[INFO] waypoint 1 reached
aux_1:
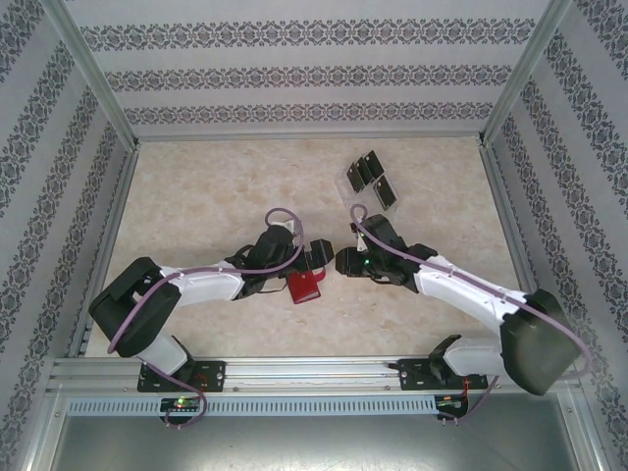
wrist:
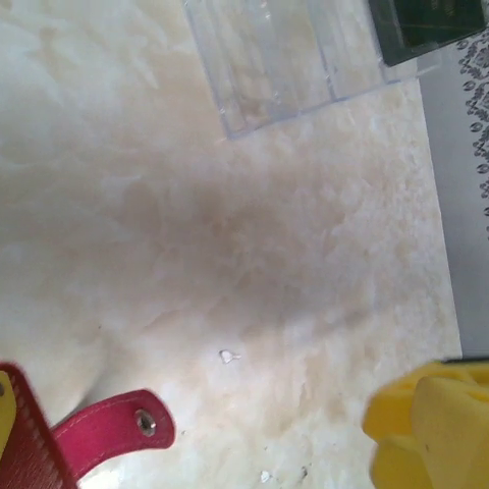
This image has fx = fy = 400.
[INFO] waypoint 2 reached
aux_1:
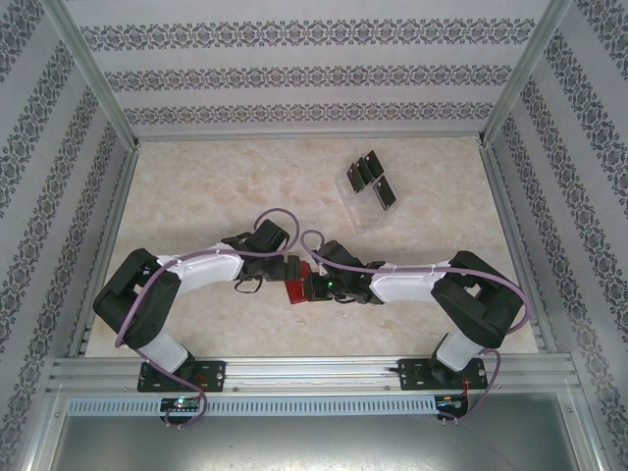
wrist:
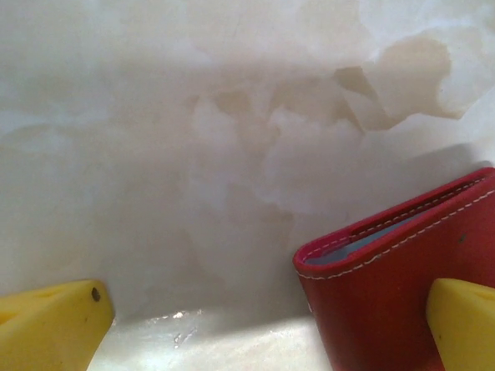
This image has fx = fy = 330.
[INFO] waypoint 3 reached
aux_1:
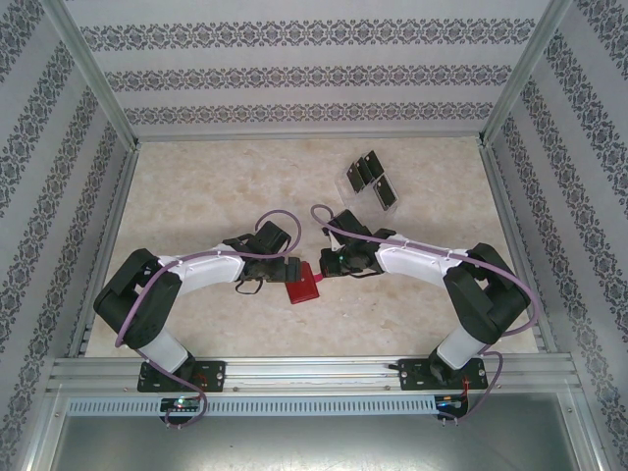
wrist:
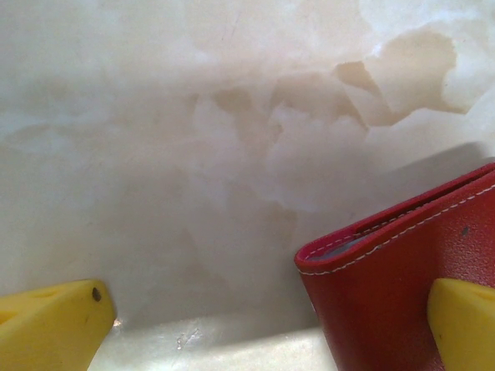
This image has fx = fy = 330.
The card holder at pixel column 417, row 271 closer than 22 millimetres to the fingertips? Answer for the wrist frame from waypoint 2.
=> no
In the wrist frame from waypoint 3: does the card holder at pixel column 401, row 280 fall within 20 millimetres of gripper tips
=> no
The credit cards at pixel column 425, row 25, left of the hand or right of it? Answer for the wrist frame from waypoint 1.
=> right
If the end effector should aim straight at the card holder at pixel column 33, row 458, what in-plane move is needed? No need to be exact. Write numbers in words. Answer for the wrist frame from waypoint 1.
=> left fifty-seven millimetres and down forty-four millimetres
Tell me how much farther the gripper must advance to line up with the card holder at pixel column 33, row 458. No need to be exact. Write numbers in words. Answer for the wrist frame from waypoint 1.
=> fourteen millimetres
